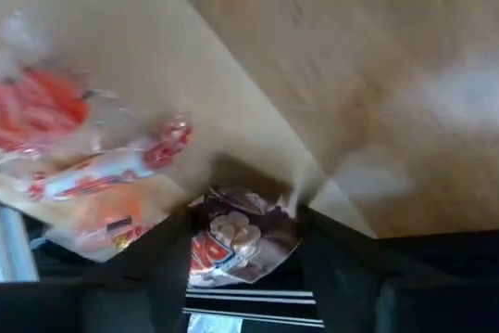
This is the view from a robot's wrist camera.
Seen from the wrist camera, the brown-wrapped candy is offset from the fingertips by 0.003 m to the left.
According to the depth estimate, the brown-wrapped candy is 0.097 m from the camera.
